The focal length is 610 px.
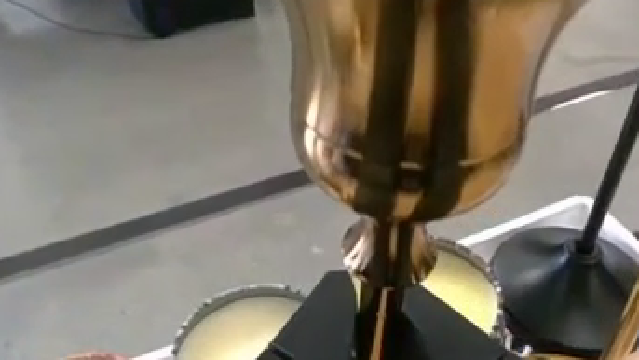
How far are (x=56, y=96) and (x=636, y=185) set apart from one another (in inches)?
77.21

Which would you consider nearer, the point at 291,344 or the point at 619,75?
the point at 291,344

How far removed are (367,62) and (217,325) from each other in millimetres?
178

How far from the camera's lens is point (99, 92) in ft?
7.232

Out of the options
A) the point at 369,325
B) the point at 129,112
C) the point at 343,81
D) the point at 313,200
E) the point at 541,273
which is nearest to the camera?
the point at 343,81

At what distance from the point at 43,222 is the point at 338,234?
84.4cm

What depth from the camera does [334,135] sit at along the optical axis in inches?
2.95

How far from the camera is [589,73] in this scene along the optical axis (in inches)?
86.20

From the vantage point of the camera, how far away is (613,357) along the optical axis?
0.595 ft

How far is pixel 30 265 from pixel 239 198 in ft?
1.932

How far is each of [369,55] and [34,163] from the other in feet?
6.784

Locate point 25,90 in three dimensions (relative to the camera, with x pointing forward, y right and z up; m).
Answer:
(2.231, -1.095, 0.332)

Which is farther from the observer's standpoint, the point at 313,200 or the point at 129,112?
the point at 129,112

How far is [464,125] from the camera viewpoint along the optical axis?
71mm

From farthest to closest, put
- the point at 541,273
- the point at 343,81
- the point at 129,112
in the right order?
the point at 129,112
the point at 541,273
the point at 343,81

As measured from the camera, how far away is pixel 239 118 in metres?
2.048

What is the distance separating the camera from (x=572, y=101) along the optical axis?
6.786 feet

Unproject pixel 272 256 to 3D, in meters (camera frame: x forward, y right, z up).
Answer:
(1.591, -0.124, -0.202)

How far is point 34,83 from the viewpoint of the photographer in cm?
226.1

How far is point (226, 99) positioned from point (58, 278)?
0.865 meters

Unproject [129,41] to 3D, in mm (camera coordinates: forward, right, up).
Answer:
(2458, -774, 560)

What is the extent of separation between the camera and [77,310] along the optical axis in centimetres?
148.0

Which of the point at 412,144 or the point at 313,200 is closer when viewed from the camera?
the point at 412,144
